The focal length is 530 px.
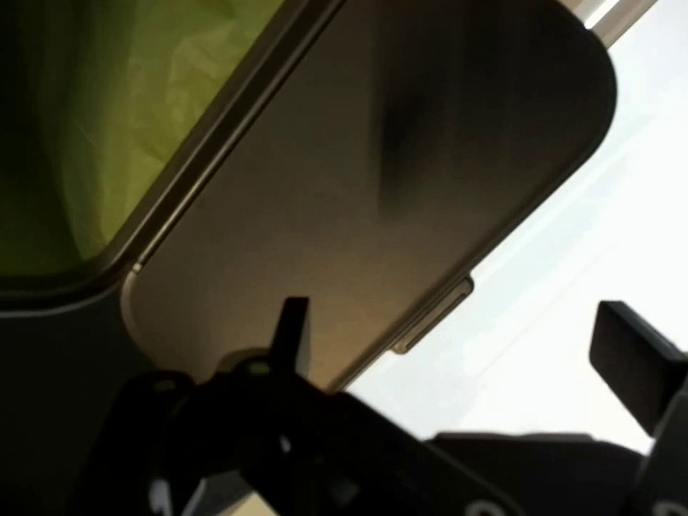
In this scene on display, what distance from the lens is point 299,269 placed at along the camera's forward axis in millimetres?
213

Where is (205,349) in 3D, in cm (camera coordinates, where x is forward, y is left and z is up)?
(23.9, 6.3, -4.1)

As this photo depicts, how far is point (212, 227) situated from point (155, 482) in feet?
0.494

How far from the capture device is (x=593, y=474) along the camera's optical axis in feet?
0.283

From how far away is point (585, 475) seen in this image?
3.39 inches

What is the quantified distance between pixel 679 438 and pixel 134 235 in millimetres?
219

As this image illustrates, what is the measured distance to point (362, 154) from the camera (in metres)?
0.193

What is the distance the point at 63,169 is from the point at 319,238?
13.4 centimetres

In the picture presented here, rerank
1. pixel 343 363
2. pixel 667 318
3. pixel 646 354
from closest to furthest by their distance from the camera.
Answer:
pixel 646 354
pixel 343 363
pixel 667 318

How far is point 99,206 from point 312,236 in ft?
0.369

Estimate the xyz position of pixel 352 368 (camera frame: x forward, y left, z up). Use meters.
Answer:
(0.217, -0.004, -0.046)

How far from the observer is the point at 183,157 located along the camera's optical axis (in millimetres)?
220

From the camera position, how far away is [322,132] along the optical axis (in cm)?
19.6

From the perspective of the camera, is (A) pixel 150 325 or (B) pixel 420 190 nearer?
(B) pixel 420 190

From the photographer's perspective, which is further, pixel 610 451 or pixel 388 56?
pixel 388 56

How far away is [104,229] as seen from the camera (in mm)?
251

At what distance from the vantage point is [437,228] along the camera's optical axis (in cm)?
19.0

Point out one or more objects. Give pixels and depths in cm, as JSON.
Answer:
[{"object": "lid", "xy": [334, 178], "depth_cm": 19.9}]
